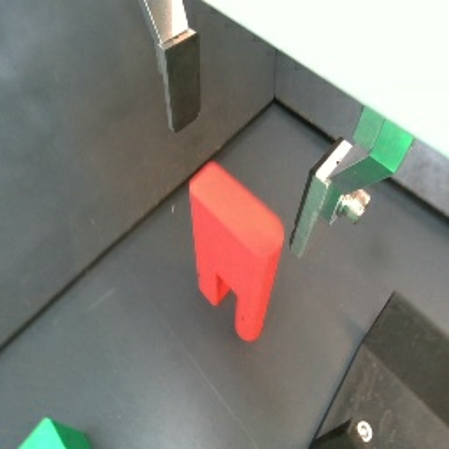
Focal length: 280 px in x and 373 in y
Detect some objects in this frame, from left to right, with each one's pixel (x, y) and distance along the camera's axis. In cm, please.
red plastic block: [239, 242], 15.7 cm
green block: [391, 146], 8.7 cm

